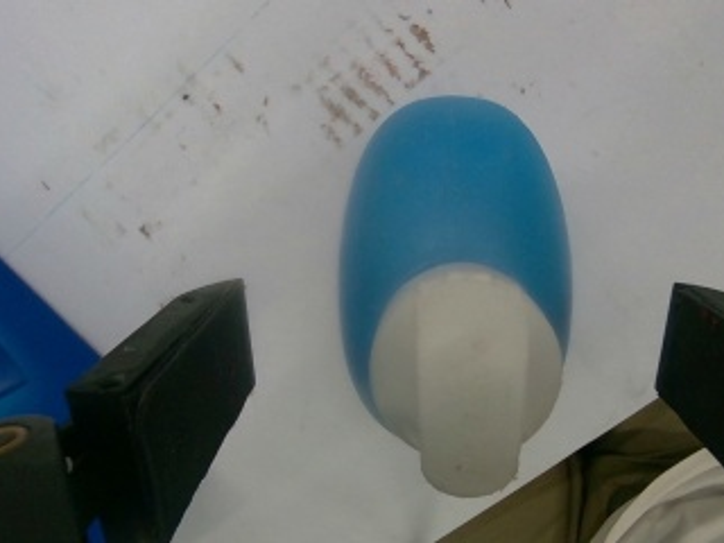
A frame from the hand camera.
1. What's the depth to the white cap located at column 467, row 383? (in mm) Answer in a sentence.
The white cap located at column 467, row 383 appears at a camera distance of 72 mm.
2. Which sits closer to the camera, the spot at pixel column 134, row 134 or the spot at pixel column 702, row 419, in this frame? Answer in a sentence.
From the camera's viewpoint, the closer of the spot at pixel column 134, row 134 and the spot at pixel column 702, row 419 is the spot at pixel column 702, row 419.
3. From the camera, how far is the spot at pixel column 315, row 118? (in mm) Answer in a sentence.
Seen from the camera, the spot at pixel column 315, row 118 lies at a depth of 250 mm.
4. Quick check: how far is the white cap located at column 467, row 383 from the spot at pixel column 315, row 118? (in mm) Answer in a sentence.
The distance of the white cap located at column 467, row 383 from the spot at pixel column 315, row 118 is about 204 mm.
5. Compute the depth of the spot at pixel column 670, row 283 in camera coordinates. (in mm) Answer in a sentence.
The camera is separated from the spot at pixel column 670, row 283 by 250 mm.
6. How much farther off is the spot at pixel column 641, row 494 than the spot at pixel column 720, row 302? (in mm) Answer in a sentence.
Relative to the camera, the spot at pixel column 641, row 494 is deeper than the spot at pixel column 720, row 302 by 271 mm.
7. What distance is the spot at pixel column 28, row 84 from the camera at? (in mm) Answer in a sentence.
The range from the camera to the spot at pixel column 28, row 84 is 262 mm.
